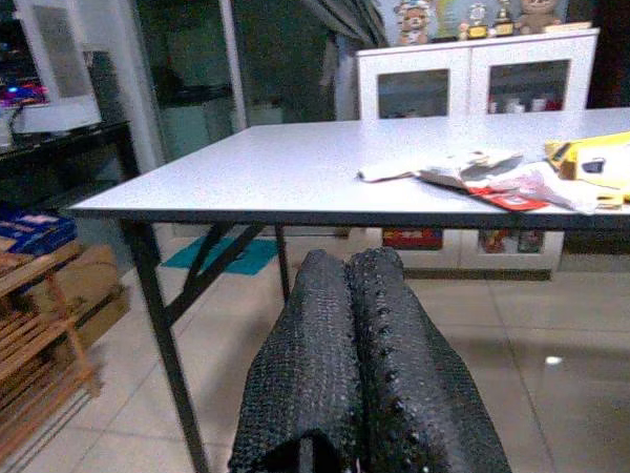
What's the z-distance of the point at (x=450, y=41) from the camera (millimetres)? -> Seen from the camera, the point at (x=450, y=41) lies at a depth of 1591 mm.
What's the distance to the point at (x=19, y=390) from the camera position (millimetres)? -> Looking through the camera, the point at (x=19, y=390) is about 1190 mm away.
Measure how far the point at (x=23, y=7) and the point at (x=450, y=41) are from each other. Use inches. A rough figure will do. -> The point at (x=23, y=7) and the point at (x=450, y=41) sit about 57 in from each other.
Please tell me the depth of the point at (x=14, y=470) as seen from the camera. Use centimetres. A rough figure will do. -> Seen from the camera, the point at (x=14, y=470) lies at a depth of 106 cm.
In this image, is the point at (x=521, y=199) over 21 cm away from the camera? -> yes
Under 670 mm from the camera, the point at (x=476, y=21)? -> no
